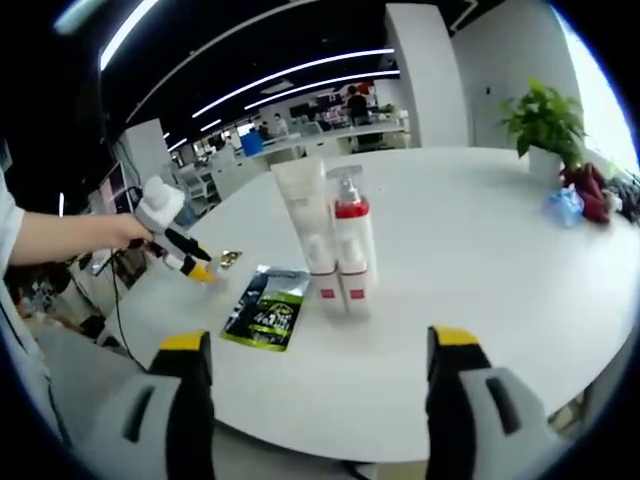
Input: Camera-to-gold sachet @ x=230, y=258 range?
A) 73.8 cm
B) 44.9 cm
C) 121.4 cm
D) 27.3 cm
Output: B)
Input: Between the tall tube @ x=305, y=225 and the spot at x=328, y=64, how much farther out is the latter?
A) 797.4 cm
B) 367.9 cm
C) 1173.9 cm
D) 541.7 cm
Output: B)
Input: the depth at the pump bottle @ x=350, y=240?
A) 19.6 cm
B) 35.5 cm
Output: A)
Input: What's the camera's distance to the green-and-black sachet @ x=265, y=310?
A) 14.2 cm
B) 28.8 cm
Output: B)
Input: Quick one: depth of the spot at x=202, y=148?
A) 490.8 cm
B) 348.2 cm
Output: A)
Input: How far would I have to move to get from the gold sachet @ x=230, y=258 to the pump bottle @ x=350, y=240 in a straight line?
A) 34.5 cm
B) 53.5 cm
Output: A)
